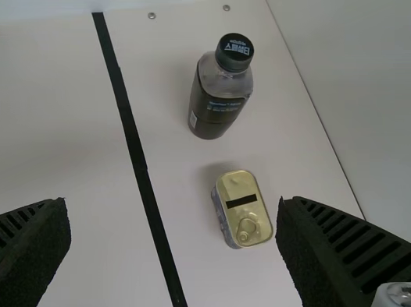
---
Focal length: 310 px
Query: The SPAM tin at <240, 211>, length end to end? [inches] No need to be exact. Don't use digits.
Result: four inches
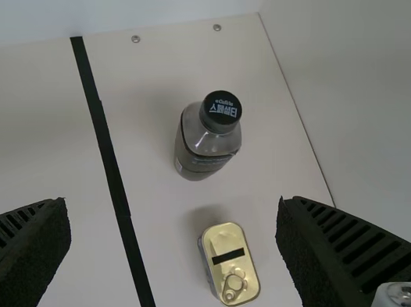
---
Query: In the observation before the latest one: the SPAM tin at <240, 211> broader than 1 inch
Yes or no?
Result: yes
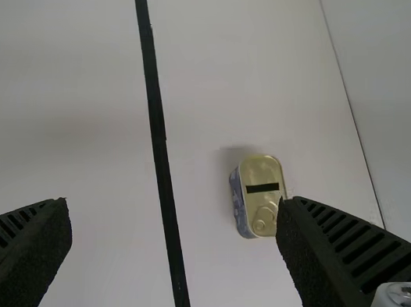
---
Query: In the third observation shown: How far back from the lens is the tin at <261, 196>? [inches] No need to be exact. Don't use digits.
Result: fourteen inches
